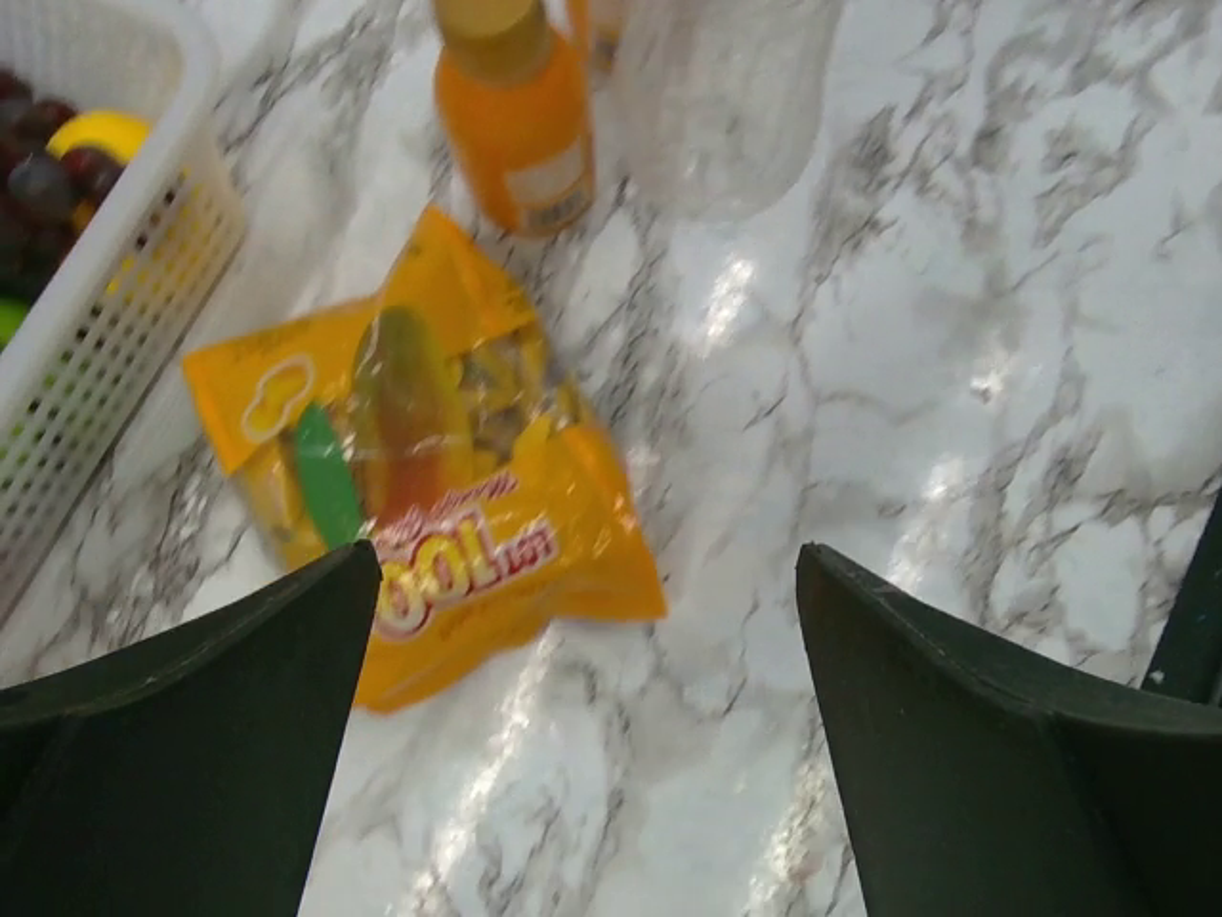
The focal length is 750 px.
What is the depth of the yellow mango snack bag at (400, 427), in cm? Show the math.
Actual size ≈ 14.8 cm
Endpoints: (332, 309), (523, 640)
Apparent size = √((523 - 332)² + (640 - 309)²) = 382 px
Distance = focal length · actual size / apparent size = 750 · 14.8 / 382 = 29.1 cm
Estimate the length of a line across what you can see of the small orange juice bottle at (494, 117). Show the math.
Actual size ≈ 5.9 cm
Endpoints: (442, 119), (589, 116)
Apparent size = √((589 - 442)² + (119 - 116)²) = 147 px
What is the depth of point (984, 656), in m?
0.09
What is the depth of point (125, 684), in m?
0.08
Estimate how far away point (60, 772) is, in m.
0.07
